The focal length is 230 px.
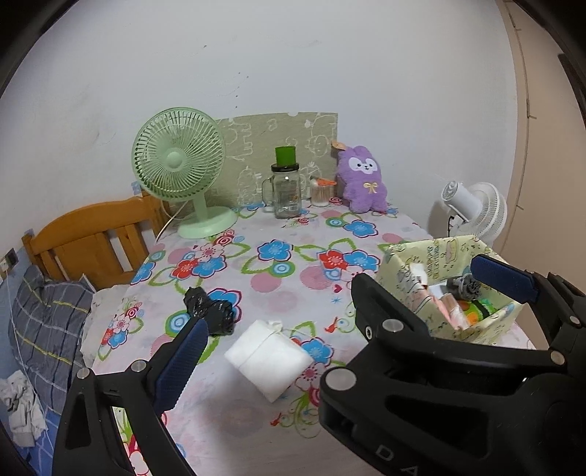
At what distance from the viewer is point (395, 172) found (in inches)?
28.21

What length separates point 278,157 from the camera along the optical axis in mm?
524

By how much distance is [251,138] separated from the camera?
593mm

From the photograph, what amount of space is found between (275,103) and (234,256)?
1.499ft

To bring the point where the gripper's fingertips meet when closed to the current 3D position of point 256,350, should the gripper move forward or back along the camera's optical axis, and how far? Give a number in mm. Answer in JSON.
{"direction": "forward", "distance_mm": 115}

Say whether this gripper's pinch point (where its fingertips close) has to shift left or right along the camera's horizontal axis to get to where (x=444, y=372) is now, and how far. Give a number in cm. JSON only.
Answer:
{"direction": "right", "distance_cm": 4.1}

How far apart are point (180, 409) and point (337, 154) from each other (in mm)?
734

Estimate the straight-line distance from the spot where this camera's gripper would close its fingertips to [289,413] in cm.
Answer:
14.9

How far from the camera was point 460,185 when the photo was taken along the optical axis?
61.3 cm

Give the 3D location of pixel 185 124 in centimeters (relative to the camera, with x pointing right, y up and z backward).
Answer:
(-22.0, 26.5, -35.6)

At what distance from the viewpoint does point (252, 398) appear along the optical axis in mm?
214

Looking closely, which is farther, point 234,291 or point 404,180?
point 404,180

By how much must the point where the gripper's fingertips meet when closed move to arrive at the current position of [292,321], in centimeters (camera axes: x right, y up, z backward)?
(-0.4, -5.8, -18.0)

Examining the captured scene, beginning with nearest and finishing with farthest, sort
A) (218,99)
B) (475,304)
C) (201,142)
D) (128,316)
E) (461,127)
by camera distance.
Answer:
1. (475,304)
2. (128,316)
3. (201,142)
4. (218,99)
5. (461,127)

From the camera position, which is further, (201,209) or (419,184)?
(419,184)

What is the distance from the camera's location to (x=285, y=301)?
34.2 cm

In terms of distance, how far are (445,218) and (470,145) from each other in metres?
0.374

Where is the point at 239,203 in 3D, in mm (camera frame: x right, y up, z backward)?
(-180, 170, -695)

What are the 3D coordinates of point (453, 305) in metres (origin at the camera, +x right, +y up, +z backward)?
(0.229, -0.071, -0.263)

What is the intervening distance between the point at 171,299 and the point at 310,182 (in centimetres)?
53.8

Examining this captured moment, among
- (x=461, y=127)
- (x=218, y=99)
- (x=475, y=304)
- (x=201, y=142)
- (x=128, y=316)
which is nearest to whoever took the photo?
(x=475, y=304)

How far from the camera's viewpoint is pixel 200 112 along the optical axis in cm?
35.8

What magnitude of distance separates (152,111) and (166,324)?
61.0cm

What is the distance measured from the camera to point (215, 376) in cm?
23.7

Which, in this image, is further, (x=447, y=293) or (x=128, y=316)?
(x=128, y=316)

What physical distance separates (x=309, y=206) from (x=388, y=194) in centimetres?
32.6

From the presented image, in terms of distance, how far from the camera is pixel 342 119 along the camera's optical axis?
59.7cm
